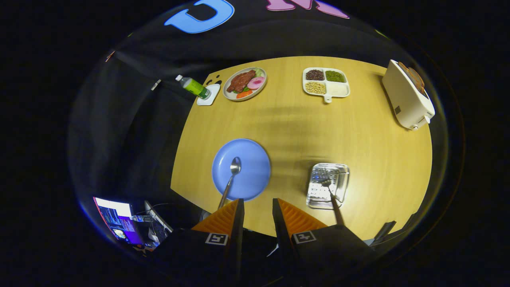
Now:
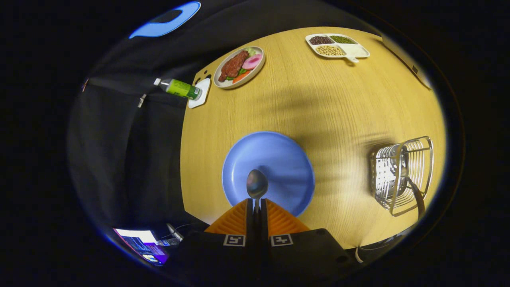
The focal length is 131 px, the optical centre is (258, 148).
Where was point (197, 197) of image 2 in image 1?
[185, 177]
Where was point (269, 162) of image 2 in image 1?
[245, 159]
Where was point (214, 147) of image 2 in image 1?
[210, 142]
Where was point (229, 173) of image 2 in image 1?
[217, 164]
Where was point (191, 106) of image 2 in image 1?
[199, 103]
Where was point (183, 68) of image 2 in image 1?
[199, 66]
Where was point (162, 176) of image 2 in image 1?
[154, 156]
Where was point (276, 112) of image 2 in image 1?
[259, 128]
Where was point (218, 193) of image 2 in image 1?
[204, 176]
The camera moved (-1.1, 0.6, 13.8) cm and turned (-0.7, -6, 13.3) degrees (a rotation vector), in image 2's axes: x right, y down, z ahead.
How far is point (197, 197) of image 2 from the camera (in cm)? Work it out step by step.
Same point in image 1: (185, 177)
Lens distortion: too large to triangulate
Estimated depth ≈ 41.1 cm
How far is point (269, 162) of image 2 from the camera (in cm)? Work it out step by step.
Same point in image 1: (245, 159)
Lens distortion: small
Corrected for the turn = (245, 159) rotated by (0.7, 6, -13.3) degrees = (261, 158)
Parallax in x = 261 - 269 = -8 px, too small to triangulate
Estimated depth ≈ 25.9 cm
